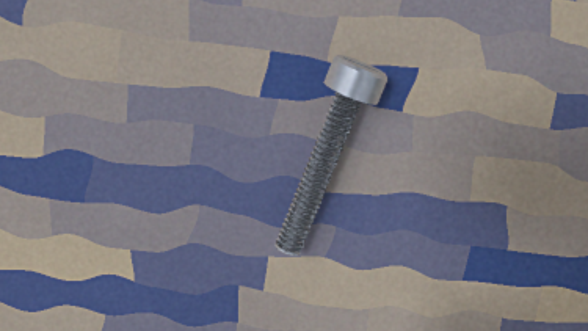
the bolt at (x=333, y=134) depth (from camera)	20.2 cm.
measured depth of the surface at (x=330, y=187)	21.7 cm.
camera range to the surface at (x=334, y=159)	20.5 cm.
